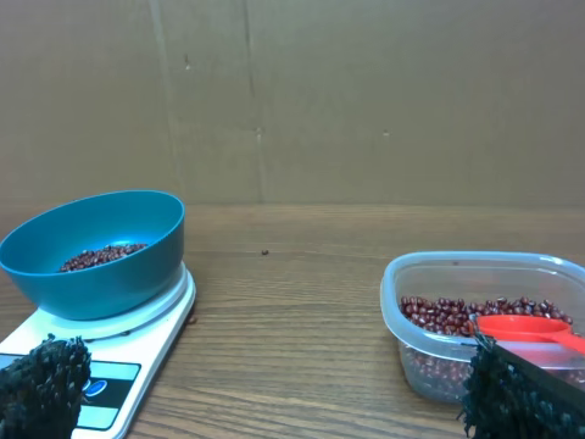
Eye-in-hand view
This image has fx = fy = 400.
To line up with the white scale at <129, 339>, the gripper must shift left.
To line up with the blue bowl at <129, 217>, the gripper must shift left.
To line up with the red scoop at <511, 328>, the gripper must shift right.
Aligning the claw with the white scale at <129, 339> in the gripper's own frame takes 13.4 centimetres left and 16.8 centimetres down.
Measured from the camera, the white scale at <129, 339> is 34.3 centimetres away.
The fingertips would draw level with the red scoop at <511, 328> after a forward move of 13.9 centimetres.
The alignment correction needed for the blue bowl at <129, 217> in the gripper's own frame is 17.6 centimetres left and 11.6 centimetres down.
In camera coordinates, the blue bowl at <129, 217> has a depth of 45.1 centimetres.
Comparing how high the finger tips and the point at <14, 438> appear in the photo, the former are higher.
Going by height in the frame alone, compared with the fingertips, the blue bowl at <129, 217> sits higher.
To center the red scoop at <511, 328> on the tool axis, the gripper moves 15.4 centimetres right and 10.7 centimetres down.
